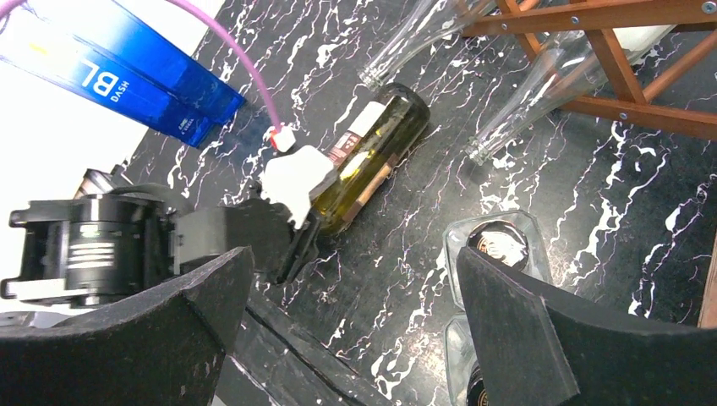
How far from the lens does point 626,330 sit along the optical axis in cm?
6.1

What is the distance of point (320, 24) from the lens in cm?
58.3

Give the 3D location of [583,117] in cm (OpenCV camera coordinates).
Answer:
(26.4, -10.5, 42.7)

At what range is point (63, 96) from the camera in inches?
23.51

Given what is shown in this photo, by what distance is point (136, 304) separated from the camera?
3.38 inches

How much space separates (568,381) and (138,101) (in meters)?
0.576

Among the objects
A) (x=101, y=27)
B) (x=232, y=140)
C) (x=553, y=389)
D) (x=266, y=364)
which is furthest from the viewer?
(x=232, y=140)

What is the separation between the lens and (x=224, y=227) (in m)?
0.253

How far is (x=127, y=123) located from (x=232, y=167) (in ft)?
0.907

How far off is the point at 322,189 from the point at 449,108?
221 millimetres

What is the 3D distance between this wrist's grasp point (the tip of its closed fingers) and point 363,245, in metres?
0.340

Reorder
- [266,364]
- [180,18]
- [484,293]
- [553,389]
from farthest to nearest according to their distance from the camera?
[180,18]
[266,364]
[484,293]
[553,389]

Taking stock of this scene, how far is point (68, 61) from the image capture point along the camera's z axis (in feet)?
1.355

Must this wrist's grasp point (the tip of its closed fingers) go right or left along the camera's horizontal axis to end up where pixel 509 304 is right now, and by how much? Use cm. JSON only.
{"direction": "right", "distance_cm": 4.3}

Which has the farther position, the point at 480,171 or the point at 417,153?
the point at 417,153

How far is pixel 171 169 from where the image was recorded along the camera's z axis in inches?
24.84

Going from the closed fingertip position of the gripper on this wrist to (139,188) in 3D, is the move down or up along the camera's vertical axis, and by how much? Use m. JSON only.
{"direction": "up", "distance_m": 0.034}

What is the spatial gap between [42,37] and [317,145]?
1.078 ft

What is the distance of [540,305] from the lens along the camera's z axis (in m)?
0.084

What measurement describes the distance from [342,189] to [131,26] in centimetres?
31.6

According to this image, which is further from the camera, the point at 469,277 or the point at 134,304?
the point at 469,277

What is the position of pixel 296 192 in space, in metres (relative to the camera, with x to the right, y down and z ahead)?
(-0.061, -0.014, 0.355)

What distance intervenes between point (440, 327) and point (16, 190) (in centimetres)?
72.6

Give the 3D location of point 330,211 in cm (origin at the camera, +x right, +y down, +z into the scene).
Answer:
(-3.3, 0.5, 42.0)

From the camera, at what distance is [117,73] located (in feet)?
1.493

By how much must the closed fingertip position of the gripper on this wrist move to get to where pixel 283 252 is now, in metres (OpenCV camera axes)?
(-0.058, 0.017, 0.141)

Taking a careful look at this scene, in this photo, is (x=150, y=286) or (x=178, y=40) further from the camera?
(x=178, y=40)
